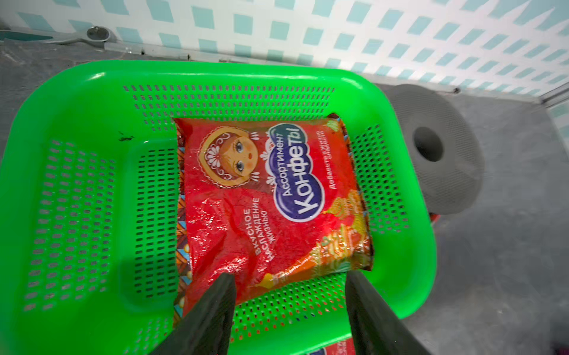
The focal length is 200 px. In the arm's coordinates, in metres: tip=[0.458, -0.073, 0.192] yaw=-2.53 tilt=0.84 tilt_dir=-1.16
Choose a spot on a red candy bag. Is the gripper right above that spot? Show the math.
Red candy bag: pixel (277, 224)
Going straight down, the gripper lands at: (260, 265)
Error right in the picture ≈ 0.017 m
Error up in the picture ≈ 0.040 m
Picture right, in the arm's axes = (cos(yaw), sin(yaw)) = (cos(-2.53), sin(-2.53)) = (-0.819, -0.574)
Picture up, in the arm's axes = (-sin(yaw), cos(yaw)) = (0.574, -0.819)
Move = error right × picture right + error up × picture up = 0.017 × (-0.819, -0.574) + 0.040 × (0.574, -0.819) = (0.009, -0.043) m
New position = tip + move = (0.458, -0.073) + (0.009, -0.043) = (0.467, -0.116) m
Distance to move = √(0.009² + (-0.043)²) = 0.044 m
Lined up (within 0.02 m)? 0.044 ≥ 0.02, so no
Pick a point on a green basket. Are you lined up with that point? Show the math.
Green basket: pixel (89, 170)
Going straight down, the gripper lands at: (260, 265)
Error right in the picture ≈ -0.183 m
Error up in the picture ≈ 0.088 m
Picture right, in the arm's axes = (cos(yaw), sin(yaw)) = (cos(-2.53), sin(-2.53)) = (-0.819, -0.574)
Picture up, in the arm's axes = (-sin(yaw), cos(yaw)) = (0.574, -0.819)
Move = error right × picture right + error up × picture up = -0.183 × (-0.819, -0.574) + 0.088 × (0.574, -0.819) = (0.200, 0.033) m
New position = tip + move = (0.458, -0.073) + (0.200, 0.033) = (0.658, -0.040) m
Distance to move = √(0.200² + 0.033²) = 0.203 m
Lined up (within 0.02 m)? 0.203 ≥ 0.02, so no
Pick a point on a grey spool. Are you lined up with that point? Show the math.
Grey spool: pixel (443, 147)
Going straight down, the gripper lands at: (260, 265)
Error right in the picture ≈ 0.270 m
Error up in the picture ≈ 0.152 m
Picture right, in the arm's axes = (cos(yaw), sin(yaw)) = (cos(-2.53), sin(-2.53)) = (-0.819, -0.574)
Picture up, in the arm's axes = (-sin(yaw), cos(yaw)) = (0.574, -0.819)
Move = error right × picture right + error up × picture up = 0.270 × (-0.819, -0.574) + 0.152 × (0.574, -0.819) = (-0.134, -0.279) m
New position = tip + move = (0.458, -0.073) + (-0.134, -0.279) = (0.324, -0.352) m
Distance to move = √((-0.134)² + (-0.279)²) = 0.310 m
Lined up (within 0.02 m)? 0.310 ≥ 0.02, so no
